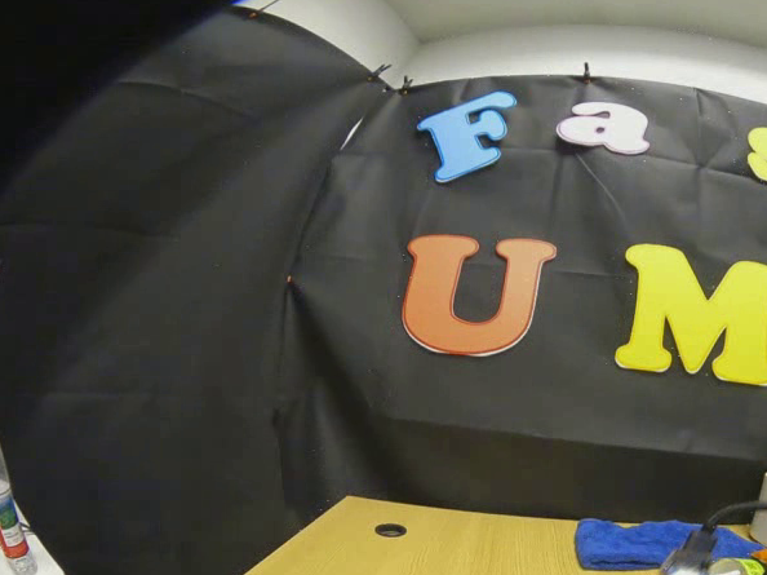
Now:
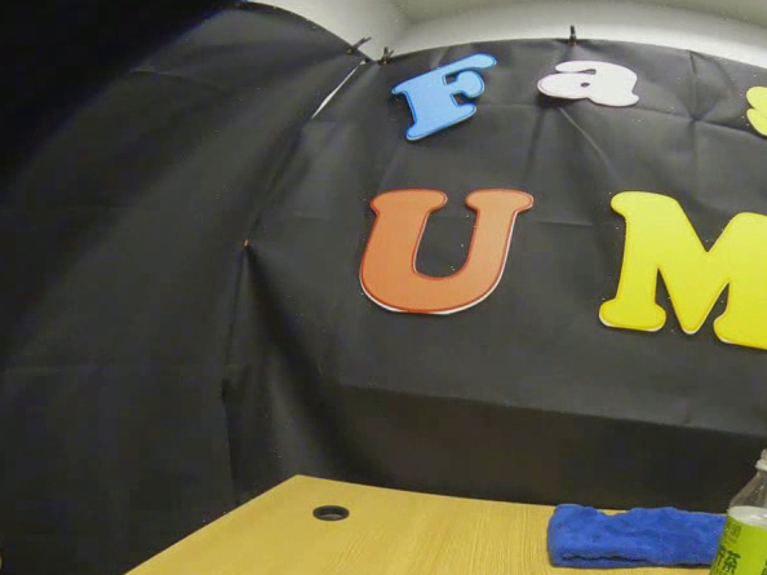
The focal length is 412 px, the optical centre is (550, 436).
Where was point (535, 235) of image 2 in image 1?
[558, 284]
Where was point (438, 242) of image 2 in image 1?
[472, 289]
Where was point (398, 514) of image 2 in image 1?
[449, 530]
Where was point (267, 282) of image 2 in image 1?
[312, 318]
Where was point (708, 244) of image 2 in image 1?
[708, 293]
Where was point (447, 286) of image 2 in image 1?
[483, 330]
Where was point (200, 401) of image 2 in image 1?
[252, 428]
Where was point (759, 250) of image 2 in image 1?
[754, 296]
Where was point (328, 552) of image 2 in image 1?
[393, 565]
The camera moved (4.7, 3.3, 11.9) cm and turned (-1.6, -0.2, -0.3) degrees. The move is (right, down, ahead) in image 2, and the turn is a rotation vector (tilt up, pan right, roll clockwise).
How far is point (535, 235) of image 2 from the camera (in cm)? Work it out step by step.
Match in image 1: (558, 284)
Lens distortion: too large to triangulate
Depth ~ 63.8 cm
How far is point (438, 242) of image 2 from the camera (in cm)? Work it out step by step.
Match in image 1: (472, 289)
Lens distortion: too large to triangulate
Depth ~ 63.9 cm
